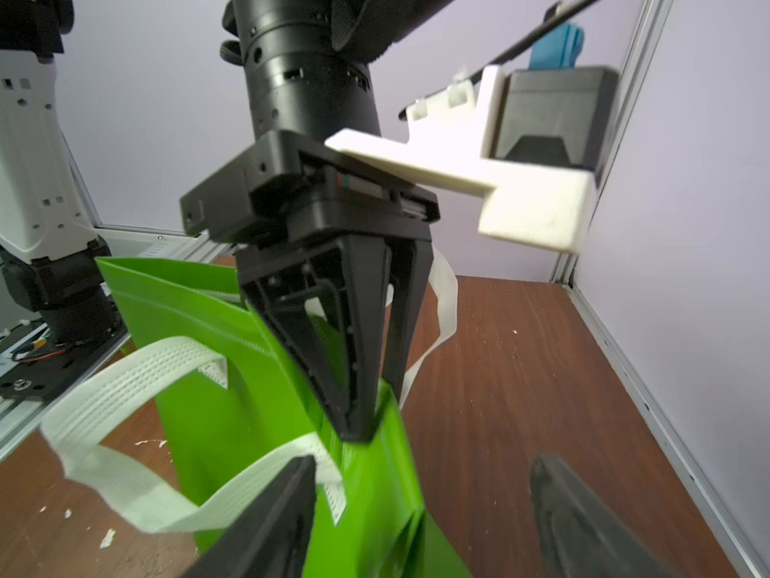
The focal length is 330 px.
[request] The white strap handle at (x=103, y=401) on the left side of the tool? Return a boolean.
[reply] true
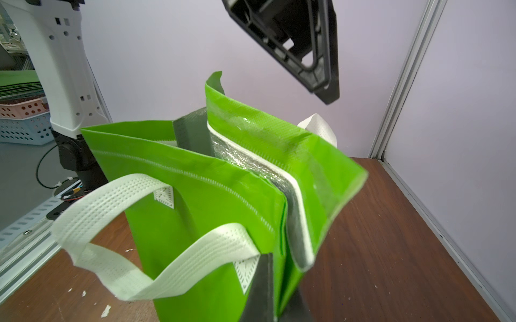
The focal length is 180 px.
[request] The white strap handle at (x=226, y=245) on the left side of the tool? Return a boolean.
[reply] true
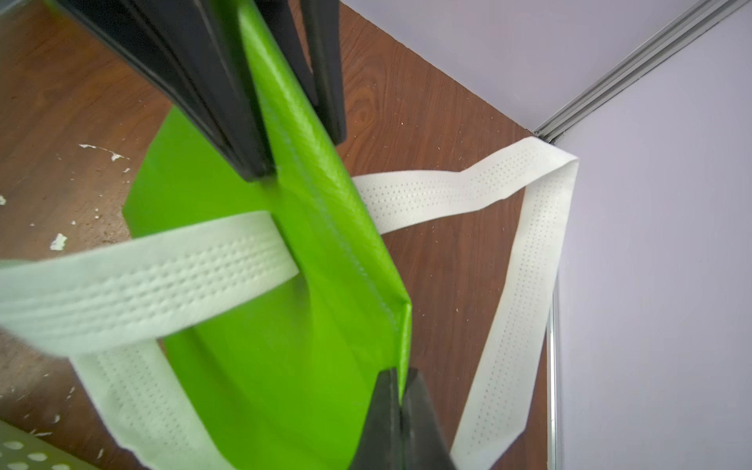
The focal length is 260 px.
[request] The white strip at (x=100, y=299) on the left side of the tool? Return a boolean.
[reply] true
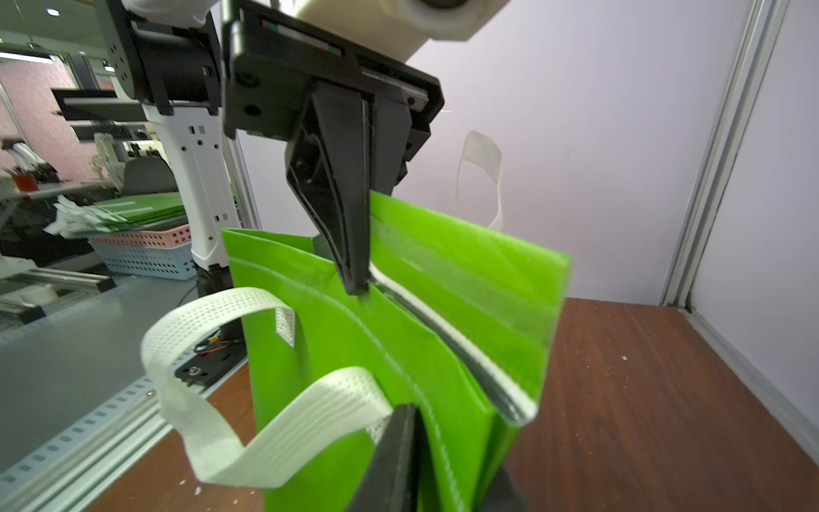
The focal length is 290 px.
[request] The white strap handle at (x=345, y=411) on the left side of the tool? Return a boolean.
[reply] true
